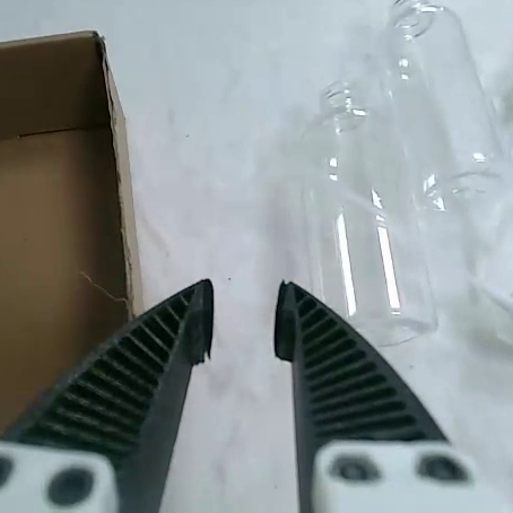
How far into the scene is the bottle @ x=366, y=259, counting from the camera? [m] 0.232 metres
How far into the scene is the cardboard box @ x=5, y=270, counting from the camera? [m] 0.227 metres
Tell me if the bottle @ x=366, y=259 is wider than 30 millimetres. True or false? True
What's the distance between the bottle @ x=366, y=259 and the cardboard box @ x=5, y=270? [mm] 162 millimetres
